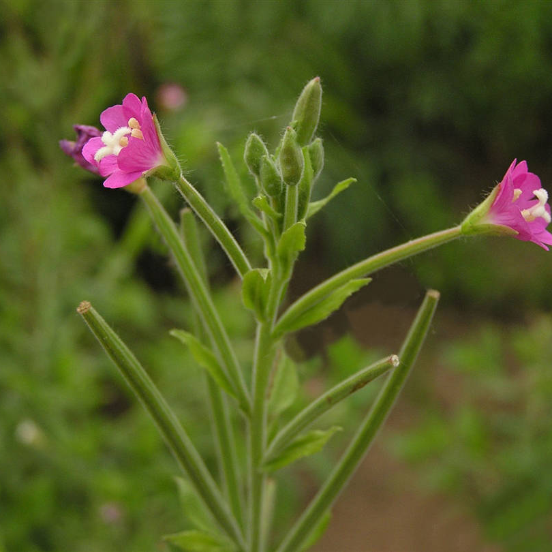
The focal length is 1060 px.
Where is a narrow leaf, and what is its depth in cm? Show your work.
Location: (320, 309)
Opposite edges: (274, 336), (371, 278)
Size in the image = √((371 - 274)² + (336 - 278)²) = 113 px
Real size ≈ 1.5 cm
Distance from the camera = focal length · real size / size in the image = 1060 · 1.5 / 113 = 14.1 cm
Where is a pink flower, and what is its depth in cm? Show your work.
Location: (125, 144)
Opposite edges: (111, 187), (138, 99)
Size in the image = √((138 - 111)² + (187 - 99)²) = 92 px
Real size ≈ 1.2 cm
Distance from the camera = focal length · real size / size in the image = 1060 · 1.2 / 92 = 13.8 cm
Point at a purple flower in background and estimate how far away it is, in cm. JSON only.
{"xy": [80, 144], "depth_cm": 15.9}
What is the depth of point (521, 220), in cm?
13.8
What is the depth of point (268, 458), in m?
0.150
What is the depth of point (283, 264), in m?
0.141
